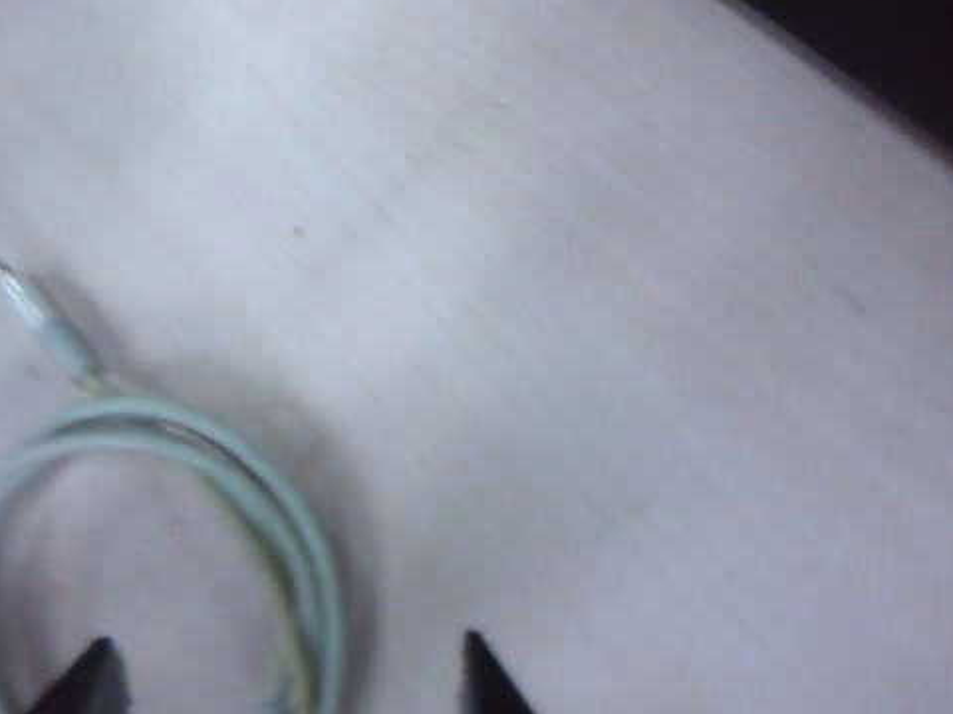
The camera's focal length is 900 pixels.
Prompt: Along the gripper's pointing direction, would the coil at (136, 560) lie beyond a 10 centimeters advance? Yes or no?
Response: No

Prompt: Relative to the gripper, how far over to the left or right is the coil at (136, 560) (cm)? No need to be exact. Leave out the unit. Positive means right.
Response: -4

